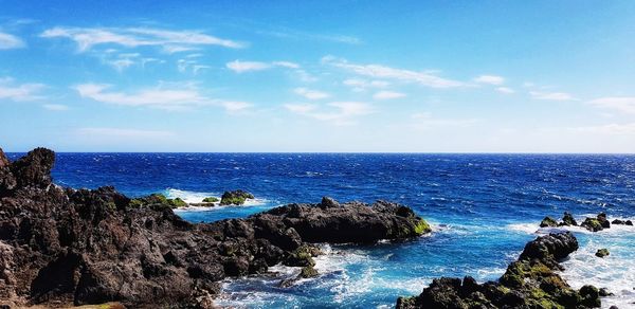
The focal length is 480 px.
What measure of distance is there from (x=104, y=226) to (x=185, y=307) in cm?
942

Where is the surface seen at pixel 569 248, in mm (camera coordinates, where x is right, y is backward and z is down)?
(27332, -52094, 10142)

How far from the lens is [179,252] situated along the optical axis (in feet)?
141

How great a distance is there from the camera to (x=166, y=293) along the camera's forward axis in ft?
109

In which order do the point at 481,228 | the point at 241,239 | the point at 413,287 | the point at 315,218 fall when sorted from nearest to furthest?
the point at 413,287 < the point at 241,239 < the point at 315,218 < the point at 481,228

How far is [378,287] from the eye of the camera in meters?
39.6

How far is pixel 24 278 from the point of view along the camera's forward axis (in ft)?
102

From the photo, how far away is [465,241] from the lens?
58938mm

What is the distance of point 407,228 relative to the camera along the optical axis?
61000 millimetres

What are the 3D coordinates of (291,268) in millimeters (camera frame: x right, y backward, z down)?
(-2409, -44688, 10568)

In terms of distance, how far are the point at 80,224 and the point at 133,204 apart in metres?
38.3

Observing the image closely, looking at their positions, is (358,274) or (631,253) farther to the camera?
(631,253)

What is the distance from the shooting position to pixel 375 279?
41.8 m

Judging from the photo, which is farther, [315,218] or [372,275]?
[315,218]

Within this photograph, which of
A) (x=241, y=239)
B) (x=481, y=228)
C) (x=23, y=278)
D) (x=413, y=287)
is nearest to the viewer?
(x=23, y=278)

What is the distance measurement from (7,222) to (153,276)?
34.2ft

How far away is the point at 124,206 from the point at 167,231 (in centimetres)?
709

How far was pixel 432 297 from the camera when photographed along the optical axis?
3167cm

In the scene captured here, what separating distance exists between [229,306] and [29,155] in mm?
21344

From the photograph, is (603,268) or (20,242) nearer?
(20,242)

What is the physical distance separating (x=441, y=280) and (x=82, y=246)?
2556cm

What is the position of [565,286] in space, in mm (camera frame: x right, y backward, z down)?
(19442, -37688, 10322)

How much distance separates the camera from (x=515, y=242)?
59344mm
